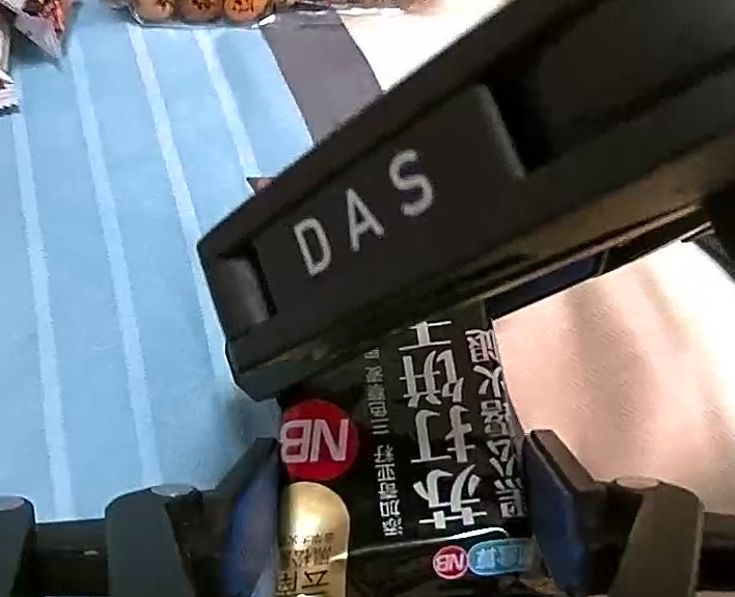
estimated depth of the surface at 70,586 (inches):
3.5
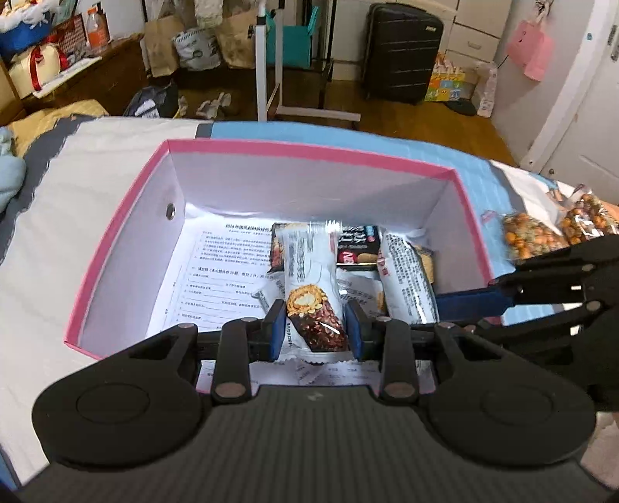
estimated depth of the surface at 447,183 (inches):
9.9
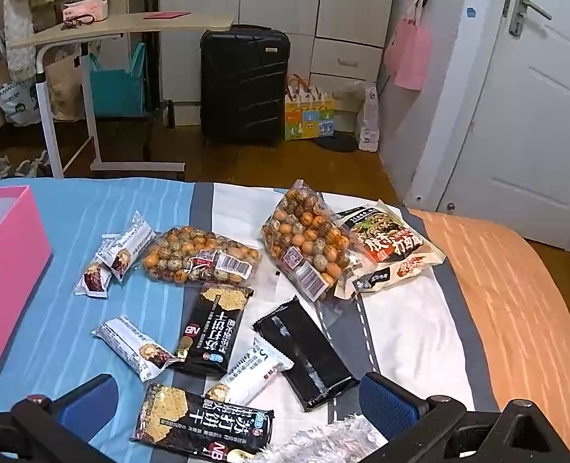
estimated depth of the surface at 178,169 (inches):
54.4
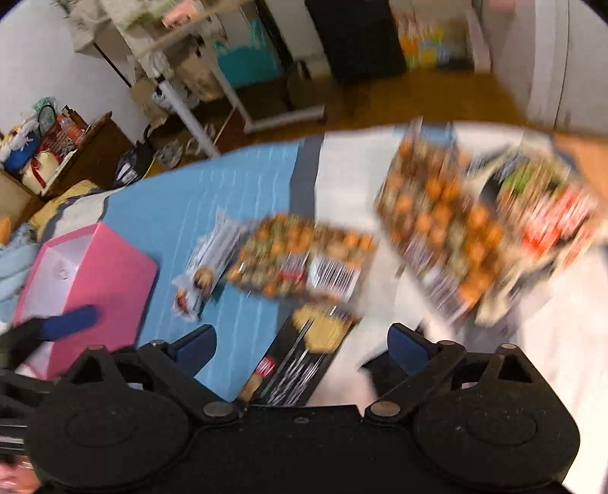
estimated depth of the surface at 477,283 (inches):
6.5
